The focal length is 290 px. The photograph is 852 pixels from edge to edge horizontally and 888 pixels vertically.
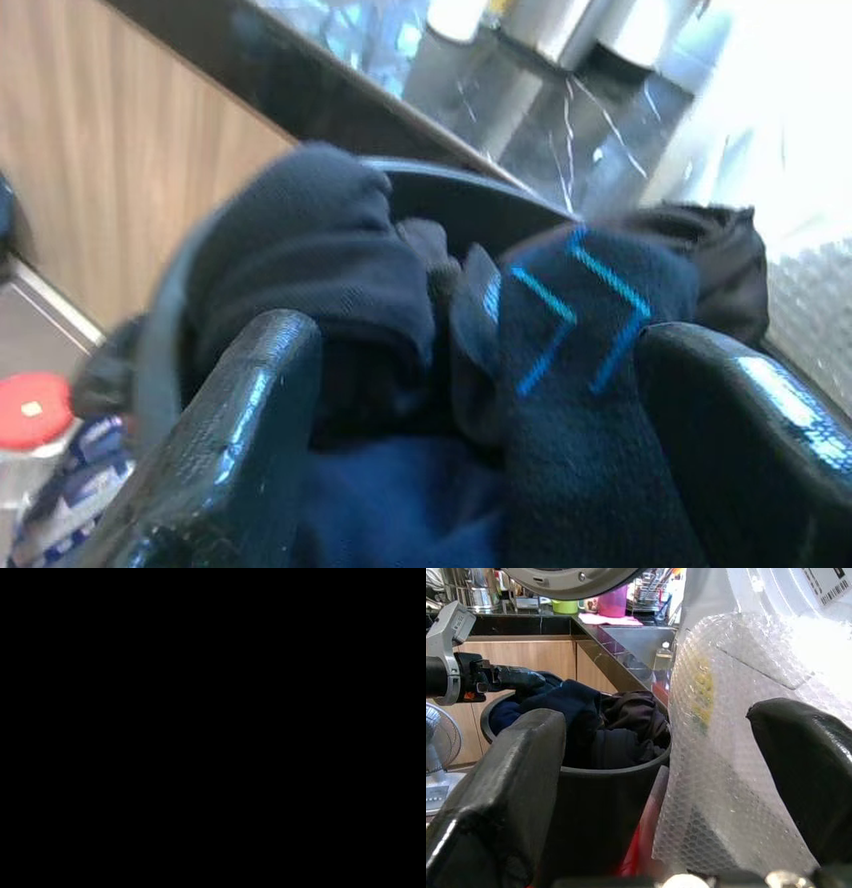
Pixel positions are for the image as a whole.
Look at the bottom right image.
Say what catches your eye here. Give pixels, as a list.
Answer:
- small fan (429,769)

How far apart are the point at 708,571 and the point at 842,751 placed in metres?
0.283

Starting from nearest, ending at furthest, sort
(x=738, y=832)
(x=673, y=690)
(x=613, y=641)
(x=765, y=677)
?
(x=765, y=677) < (x=738, y=832) < (x=673, y=690) < (x=613, y=641)

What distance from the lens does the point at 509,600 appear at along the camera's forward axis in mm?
1224

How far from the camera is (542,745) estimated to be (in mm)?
75

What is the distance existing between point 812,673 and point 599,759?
26.5 cm

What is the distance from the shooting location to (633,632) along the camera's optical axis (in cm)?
113.4

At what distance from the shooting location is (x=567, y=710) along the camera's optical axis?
40.2cm

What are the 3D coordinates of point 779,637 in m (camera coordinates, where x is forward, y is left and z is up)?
(0.220, -0.106, 0.068)

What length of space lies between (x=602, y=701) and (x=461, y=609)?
0.713ft

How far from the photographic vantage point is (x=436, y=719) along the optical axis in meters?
1.085

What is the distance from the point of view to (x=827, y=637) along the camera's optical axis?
0.644 ft

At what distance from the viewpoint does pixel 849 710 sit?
0.174 meters

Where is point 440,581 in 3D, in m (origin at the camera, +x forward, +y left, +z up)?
(1.132, 0.763, 0.561)

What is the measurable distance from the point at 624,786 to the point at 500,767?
0.937 ft

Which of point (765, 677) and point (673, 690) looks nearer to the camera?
point (765, 677)

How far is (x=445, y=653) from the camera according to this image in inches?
13.19

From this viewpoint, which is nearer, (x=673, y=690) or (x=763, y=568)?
(x=763, y=568)
